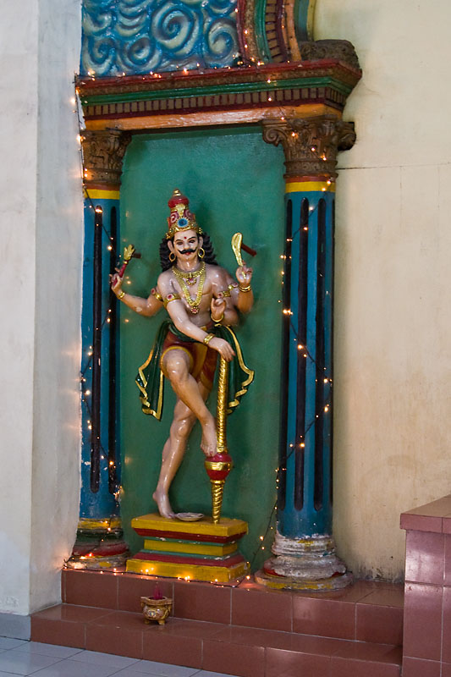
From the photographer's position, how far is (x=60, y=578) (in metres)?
6.01

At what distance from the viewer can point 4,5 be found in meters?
5.89

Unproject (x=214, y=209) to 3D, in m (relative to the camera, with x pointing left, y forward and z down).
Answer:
(0.07, 6.13, -0.77)

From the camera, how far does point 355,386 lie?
19.0ft

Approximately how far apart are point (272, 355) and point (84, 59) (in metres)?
2.12

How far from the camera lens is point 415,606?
467 centimetres

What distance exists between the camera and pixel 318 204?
5.71 meters

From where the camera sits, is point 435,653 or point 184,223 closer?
point 435,653

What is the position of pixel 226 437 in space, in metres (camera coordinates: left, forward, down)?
(0.00, 5.95, 0.57)

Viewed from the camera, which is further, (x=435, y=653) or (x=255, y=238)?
(x=255, y=238)

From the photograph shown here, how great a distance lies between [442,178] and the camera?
5562mm

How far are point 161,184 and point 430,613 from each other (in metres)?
3.02

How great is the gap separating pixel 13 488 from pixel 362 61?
122 inches

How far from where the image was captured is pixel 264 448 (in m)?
5.96

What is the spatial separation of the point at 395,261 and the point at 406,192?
383 mm

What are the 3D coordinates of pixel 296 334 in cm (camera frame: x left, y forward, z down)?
(-39, 571, -2)

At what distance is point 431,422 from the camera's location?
5.58 metres

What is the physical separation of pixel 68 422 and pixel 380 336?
6.23 feet

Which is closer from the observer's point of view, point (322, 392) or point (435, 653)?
point (435, 653)

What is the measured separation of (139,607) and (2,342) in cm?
167

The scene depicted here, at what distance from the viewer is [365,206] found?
5773 millimetres
